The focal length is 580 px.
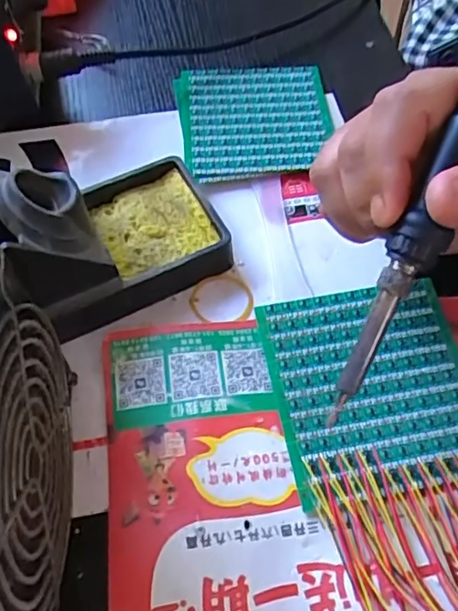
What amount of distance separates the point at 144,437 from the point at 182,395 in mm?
26

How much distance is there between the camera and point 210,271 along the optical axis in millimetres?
311

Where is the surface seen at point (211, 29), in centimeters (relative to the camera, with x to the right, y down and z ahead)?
(-1.3, -21.4, 43.8)

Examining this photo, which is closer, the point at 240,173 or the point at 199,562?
the point at 199,562

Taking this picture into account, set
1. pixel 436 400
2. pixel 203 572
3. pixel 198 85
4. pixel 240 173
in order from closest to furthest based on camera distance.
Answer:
pixel 203 572 < pixel 436 400 < pixel 240 173 < pixel 198 85

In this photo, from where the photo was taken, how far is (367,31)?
427mm

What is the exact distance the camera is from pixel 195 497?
0.835 ft

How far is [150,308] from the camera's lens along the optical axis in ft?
1.001

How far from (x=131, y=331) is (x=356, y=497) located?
13.2 cm

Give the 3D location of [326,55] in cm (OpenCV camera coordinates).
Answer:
(7.0, -18.0, 40.9)

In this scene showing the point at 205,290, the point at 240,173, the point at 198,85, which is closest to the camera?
the point at 205,290

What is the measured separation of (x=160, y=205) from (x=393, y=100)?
6.01 inches

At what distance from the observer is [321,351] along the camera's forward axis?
0.286 metres

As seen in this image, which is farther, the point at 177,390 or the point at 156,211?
the point at 156,211

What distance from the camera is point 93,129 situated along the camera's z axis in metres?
0.380

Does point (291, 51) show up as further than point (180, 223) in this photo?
Yes

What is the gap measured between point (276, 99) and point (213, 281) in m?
0.148

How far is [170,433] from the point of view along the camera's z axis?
269 millimetres

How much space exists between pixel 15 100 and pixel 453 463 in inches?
12.84

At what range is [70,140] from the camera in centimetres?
37.6

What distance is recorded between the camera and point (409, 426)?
0.269 metres

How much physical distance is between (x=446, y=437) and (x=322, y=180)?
0.428 feet

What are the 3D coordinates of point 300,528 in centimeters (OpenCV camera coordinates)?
(3.0, 9.6, 25.0)
